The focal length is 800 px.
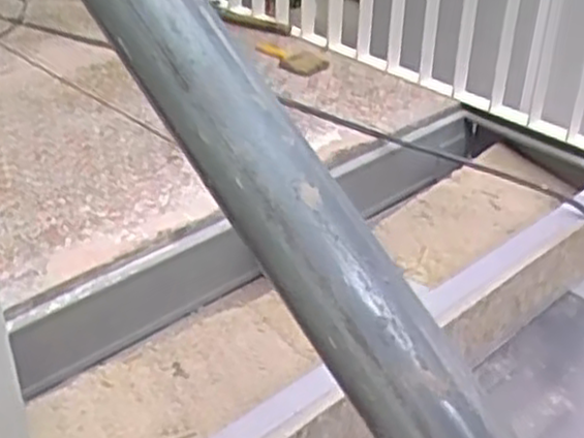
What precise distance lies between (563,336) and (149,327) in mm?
675

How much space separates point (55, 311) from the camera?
1.15 meters

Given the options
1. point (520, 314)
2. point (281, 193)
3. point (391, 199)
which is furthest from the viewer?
point (391, 199)

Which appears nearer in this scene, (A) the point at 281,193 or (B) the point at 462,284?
(A) the point at 281,193

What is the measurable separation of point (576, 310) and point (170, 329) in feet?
2.24

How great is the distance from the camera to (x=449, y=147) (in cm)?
162.9

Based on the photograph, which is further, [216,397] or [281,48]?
[281,48]

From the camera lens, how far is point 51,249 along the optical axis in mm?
1211

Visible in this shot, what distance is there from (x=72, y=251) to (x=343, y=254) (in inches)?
37.61

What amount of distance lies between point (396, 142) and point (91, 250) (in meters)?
0.61

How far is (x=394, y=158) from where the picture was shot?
4.857 feet

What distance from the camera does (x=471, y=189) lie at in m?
1.53

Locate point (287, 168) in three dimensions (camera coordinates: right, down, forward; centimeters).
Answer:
(-0.2, -2.0, 31.8)

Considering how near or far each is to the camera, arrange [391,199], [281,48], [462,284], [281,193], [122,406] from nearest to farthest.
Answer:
1. [281,193]
2. [122,406]
3. [462,284]
4. [391,199]
5. [281,48]

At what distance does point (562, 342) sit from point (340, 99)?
64.5 cm

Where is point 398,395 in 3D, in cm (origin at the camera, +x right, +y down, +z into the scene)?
(4.0, 6.6, 29.8)

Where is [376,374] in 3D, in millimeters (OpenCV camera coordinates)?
(32, 59, 302)

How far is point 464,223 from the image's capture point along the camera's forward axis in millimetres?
1478

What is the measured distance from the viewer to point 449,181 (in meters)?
1.53

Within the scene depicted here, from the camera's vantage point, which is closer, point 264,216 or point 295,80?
point 264,216

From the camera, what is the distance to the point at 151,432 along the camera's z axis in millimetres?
1065

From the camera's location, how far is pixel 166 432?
1066mm

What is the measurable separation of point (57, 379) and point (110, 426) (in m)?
0.17
